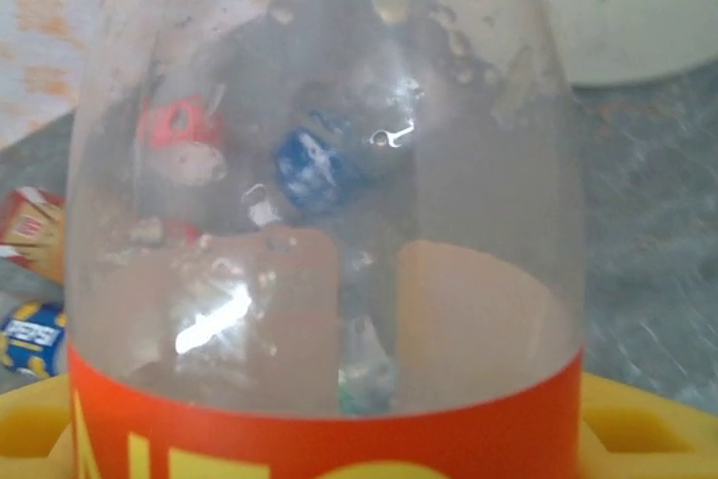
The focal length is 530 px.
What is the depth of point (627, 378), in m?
0.245
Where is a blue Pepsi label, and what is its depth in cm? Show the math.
Location: (31, 328)
Edges: (28, 374), (34, 300)
Size in the image = √((34 - 28)² + (374 - 300)²) = 74 px
Physical size ≈ 5.5 cm
Distance from the camera = focal length · physical size / size in the image = 530 · 5.5 / 74 = 39.4 cm
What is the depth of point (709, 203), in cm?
26.1
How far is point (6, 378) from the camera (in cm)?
46.0
